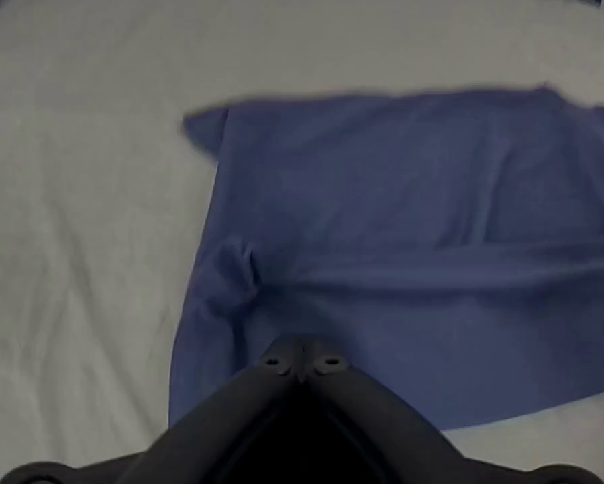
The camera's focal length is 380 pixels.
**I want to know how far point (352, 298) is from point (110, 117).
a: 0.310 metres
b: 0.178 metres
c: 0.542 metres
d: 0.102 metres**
a

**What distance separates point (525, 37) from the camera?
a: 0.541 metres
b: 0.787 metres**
a

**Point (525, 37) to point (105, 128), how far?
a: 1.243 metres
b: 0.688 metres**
b

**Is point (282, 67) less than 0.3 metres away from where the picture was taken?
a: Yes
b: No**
b

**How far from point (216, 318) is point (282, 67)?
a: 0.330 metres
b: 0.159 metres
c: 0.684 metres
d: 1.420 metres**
a

